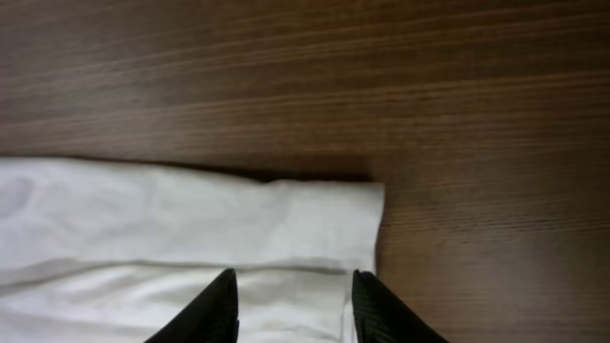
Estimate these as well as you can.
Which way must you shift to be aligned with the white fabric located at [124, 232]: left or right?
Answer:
Left, no doubt.
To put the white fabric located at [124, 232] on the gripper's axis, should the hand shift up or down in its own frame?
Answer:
It's down in the gripper's frame.
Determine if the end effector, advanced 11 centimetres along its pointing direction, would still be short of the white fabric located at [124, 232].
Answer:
no
